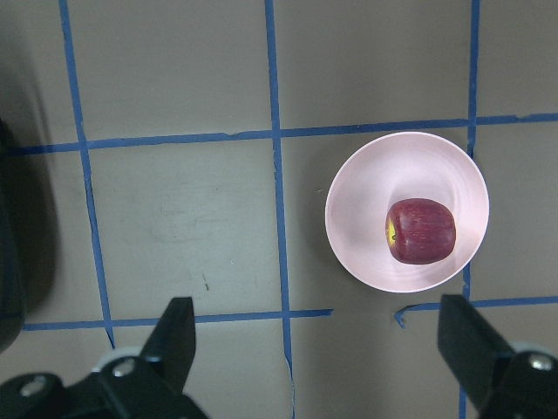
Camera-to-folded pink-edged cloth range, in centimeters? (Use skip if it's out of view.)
skip

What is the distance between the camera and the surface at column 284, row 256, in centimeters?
around 52.8 cm

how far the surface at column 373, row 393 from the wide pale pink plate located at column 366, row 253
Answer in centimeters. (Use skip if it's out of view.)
around 20.5 cm

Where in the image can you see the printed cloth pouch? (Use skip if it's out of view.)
skip

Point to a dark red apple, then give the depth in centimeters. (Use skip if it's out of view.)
column 420, row 230, 44.1 cm

